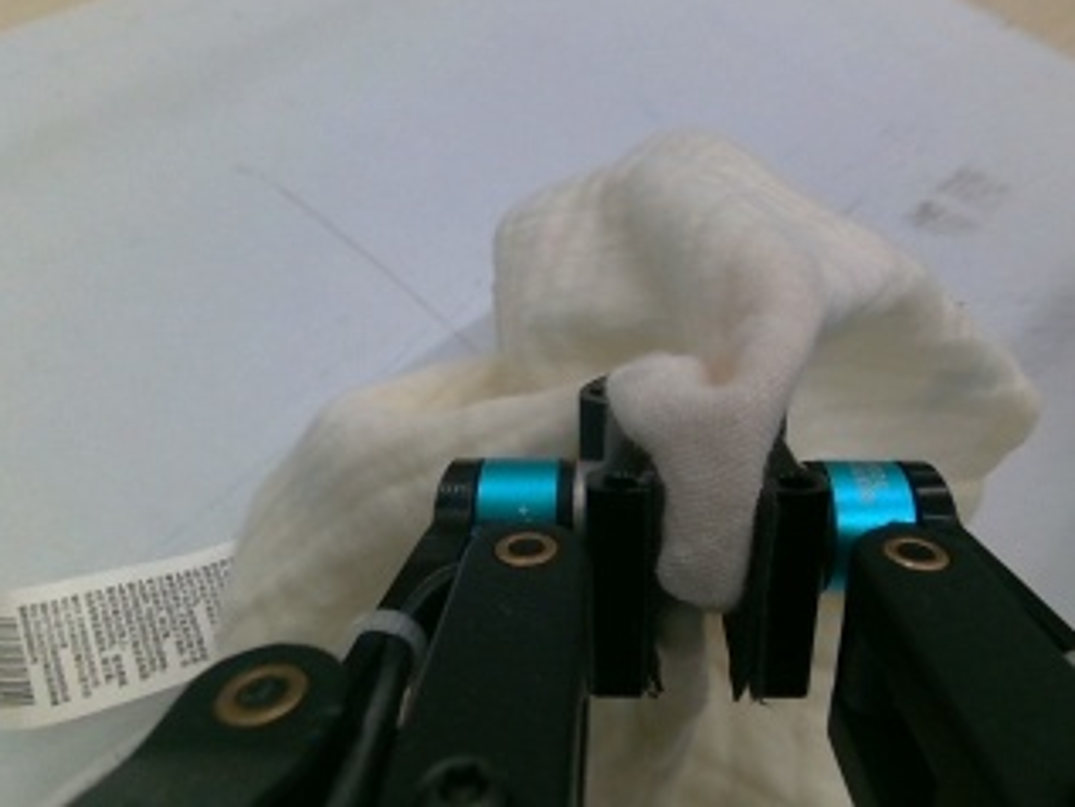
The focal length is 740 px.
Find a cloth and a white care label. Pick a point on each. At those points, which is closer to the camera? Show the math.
Cloth: at (686, 286), depth: about 10.9 cm
White care label: at (93, 642), depth: about 16.3 cm
Compare the depths: 10.9 < 16.3
Answer: cloth
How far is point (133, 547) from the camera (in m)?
0.17
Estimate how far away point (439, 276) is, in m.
0.23
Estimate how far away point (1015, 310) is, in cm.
25.8
